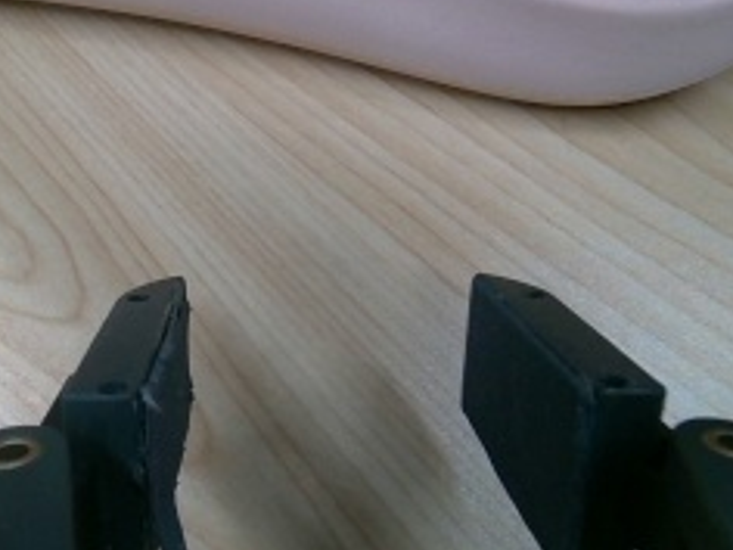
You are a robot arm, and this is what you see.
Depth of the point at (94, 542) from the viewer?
I'd estimate 67 mm.
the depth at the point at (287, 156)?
It's roughly 142 mm from the lens.
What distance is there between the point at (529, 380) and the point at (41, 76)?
Somewhere around 125 mm.
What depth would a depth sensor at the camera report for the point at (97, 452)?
Around 65 mm.
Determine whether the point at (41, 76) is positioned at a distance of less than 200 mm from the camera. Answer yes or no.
Yes.
